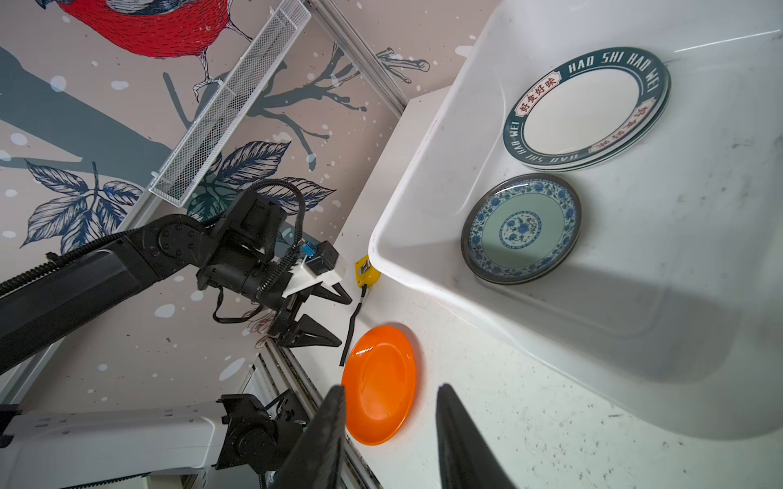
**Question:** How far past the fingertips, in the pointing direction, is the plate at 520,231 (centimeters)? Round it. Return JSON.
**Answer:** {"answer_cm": 27}

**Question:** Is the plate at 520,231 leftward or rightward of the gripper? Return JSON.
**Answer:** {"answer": "right"}

